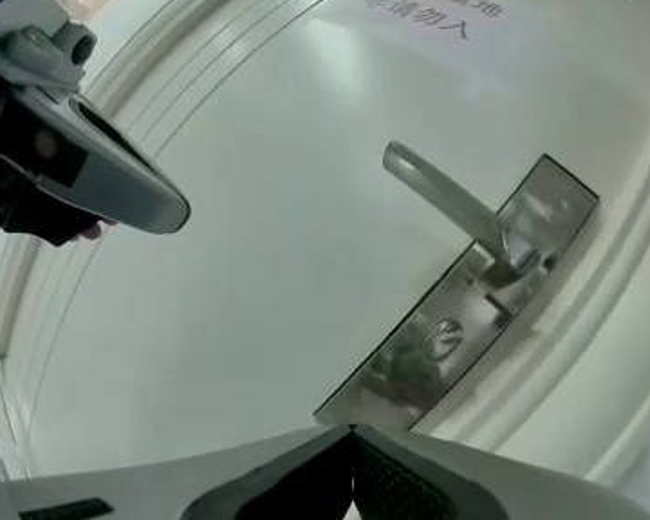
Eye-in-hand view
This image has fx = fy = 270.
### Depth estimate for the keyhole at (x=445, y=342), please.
19.6 cm

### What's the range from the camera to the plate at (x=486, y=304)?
19.2 cm

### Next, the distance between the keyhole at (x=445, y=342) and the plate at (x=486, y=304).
4.5 cm

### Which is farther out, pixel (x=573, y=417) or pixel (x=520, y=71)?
pixel (x=520, y=71)

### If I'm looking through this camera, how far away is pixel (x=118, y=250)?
36.9 cm

